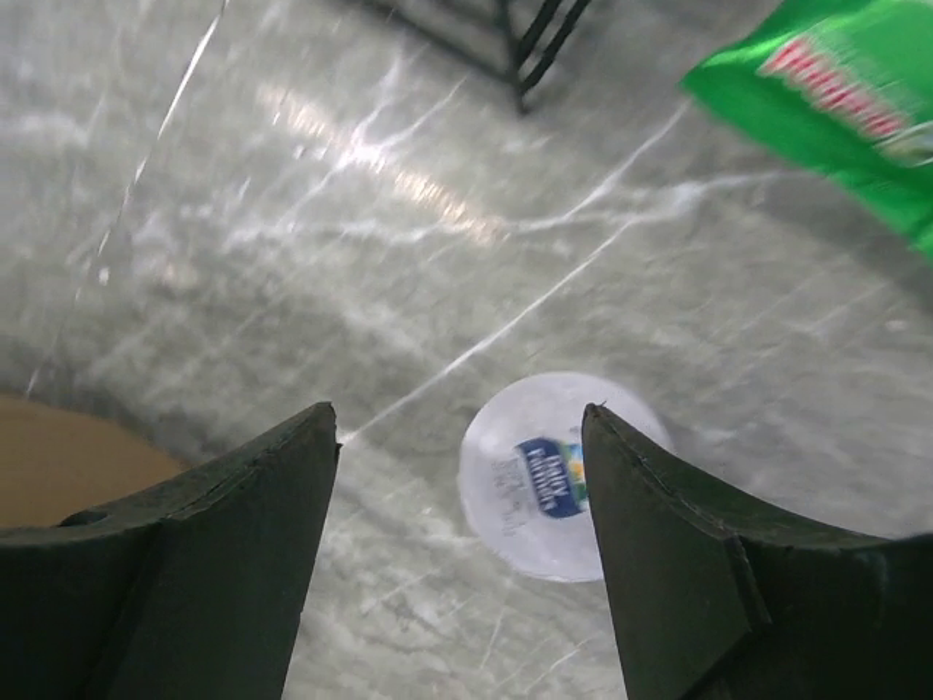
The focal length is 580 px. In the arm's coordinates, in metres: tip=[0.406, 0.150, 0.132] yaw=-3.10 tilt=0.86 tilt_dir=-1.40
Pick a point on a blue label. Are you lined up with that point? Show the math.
Blue label: pixel (547, 474)
Where the gripper would land, going straight down: (485, 397)
Offset right in the picture ≈ 0.021 m
Offset up in the picture ≈ -0.027 m
Picture right, in the arm's axes = (cos(yaw), sin(yaw)) = (cos(-3.10), sin(-3.10)) = (-0.999, -0.042)
Picture up, in the arm's axes = (-sin(yaw), cos(yaw)) = (0.042, -0.999)
Move = offset right · picture right + offset up · picture up = 0.021 · (-0.999, -0.042) + (-0.027) · (0.042, -0.999) = (-0.022, 0.026) m
New position = tip + move = (0.406, 0.150) + (-0.022, 0.026) = (0.384, 0.176) m
Distance to move = √((-0.022)² + 0.026²) = 0.034 m
Lined up (within 0.02 m)? 0.034 ≥ 0.02, so no
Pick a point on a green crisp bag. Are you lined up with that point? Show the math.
Green crisp bag: pixel (846, 88)
Where the gripper would land, going straight down: (485, 397)
Offset right in the picture ≈ 0.105 m
Offset up in the picture ≈ 0.091 m
Picture right, in the arm's axes = (cos(yaw), sin(yaw)) = (cos(-3.10), sin(-3.10)) = (-0.999, -0.042)
Picture up, in the arm's axes = (-sin(yaw), cos(yaw)) = (0.042, -0.999)
Move = offset right · picture right + offset up · picture up = 0.105 · (-0.999, -0.042) + 0.091 · (0.042, -0.999) = (-0.101, -0.095) m
New position = tip + move = (0.406, 0.150) + (-0.101, -0.095) = (0.305, 0.055) m
Distance to move = √((-0.101)² + (-0.095)²) = 0.139 m
Lined up (within 0.02 m)? 0.139 ≥ 0.02, so no
